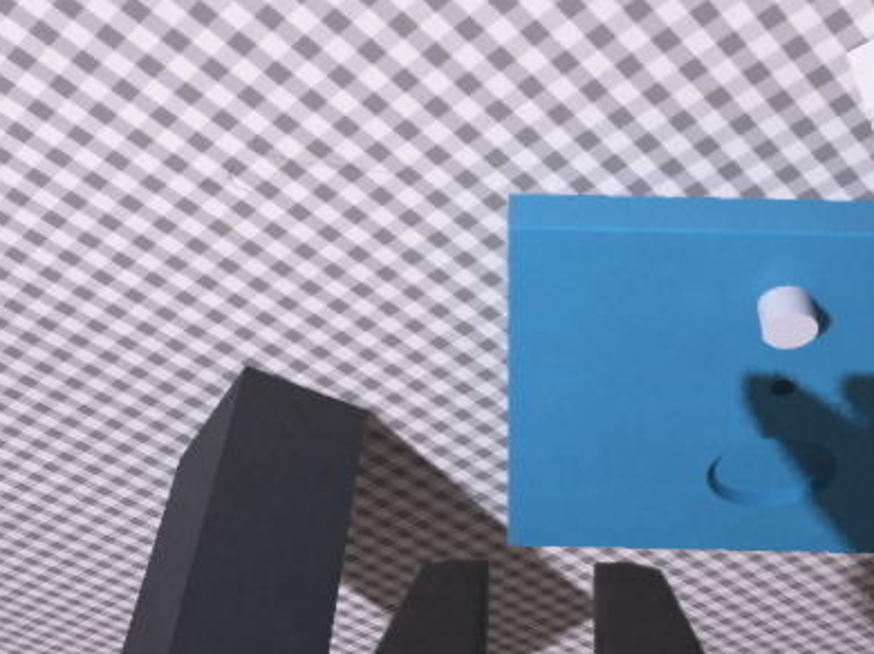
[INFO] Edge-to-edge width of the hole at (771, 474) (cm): 3 centimeters
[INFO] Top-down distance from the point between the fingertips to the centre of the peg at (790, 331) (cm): 7 centimeters
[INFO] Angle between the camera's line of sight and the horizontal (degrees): 40°
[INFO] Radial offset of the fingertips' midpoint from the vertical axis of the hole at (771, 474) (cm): 13 centimeters
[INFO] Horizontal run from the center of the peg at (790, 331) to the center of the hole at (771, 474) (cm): 7 centimeters
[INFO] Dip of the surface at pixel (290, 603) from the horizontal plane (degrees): 90°
